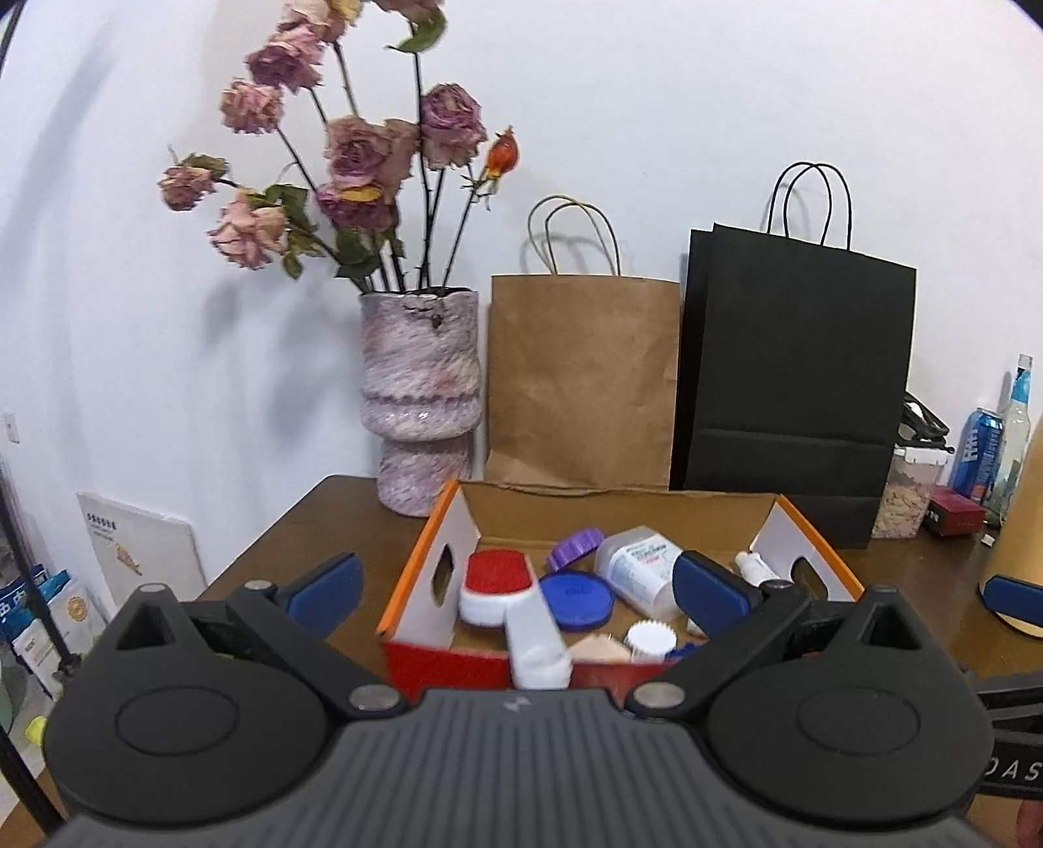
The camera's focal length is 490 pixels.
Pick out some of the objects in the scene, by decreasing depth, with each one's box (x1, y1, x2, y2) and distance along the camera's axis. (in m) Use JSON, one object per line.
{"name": "brown paper bag", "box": [486, 196, 680, 488], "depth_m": 0.494}
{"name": "marbled flower vase", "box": [360, 290, 481, 517], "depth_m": 0.456}
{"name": "clear plastic jar", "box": [872, 446, 951, 539], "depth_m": 0.432}
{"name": "black paper bag", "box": [671, 194, 915, 547], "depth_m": 0.419}
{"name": "purple bottle cap", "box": [546, 528, 605, 573], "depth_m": 0.392}
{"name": "blue round lid", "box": [539, 570, 614, 631], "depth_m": 0.371}
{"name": "white plastic bottle", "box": [595, 526, 682, 620], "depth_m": 0.370}
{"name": "white bottle cap", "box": [624, 620, 677, 662], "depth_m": 0.315}
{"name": "red and white brush", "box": [459, 549, 572, 689], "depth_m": 0.309}

